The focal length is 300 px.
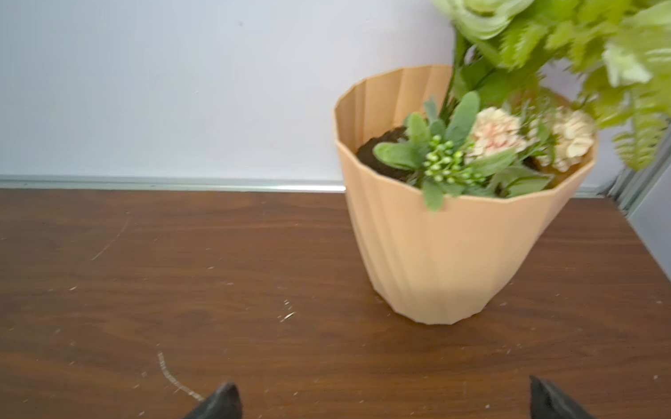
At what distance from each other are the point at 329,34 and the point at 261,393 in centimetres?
36.6

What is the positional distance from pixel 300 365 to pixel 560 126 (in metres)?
0.291

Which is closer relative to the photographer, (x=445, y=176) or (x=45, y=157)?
(x=445, y=176)

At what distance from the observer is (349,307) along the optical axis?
330 mm

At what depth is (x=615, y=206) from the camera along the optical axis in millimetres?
391

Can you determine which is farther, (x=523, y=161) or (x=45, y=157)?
(x=45, y=157)

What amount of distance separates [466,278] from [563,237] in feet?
0.823

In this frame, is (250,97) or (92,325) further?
(250,97)

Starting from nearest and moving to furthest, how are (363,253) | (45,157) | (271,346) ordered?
(363,253) < (271,346) < (45,157)

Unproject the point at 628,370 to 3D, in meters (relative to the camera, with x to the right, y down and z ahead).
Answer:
(0.280, 0.143, 0.240)

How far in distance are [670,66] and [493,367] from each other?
0.246 m

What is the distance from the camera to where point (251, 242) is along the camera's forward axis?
1.396 feet

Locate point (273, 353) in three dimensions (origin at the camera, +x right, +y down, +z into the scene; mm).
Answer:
(-60, 137, 305)

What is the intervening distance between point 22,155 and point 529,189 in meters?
0.685

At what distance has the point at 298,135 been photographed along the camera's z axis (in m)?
0.452

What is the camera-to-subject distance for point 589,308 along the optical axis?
0.287 m

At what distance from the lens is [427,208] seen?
0.571 ft

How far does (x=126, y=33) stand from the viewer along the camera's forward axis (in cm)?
39.4

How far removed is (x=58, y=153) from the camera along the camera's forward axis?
514 millimetres

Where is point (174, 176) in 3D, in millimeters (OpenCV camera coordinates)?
(-250, -46, 518)

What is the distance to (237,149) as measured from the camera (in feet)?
1.565

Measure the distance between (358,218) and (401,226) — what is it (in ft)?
0.151

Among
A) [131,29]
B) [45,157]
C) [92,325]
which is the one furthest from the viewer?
[45,157]
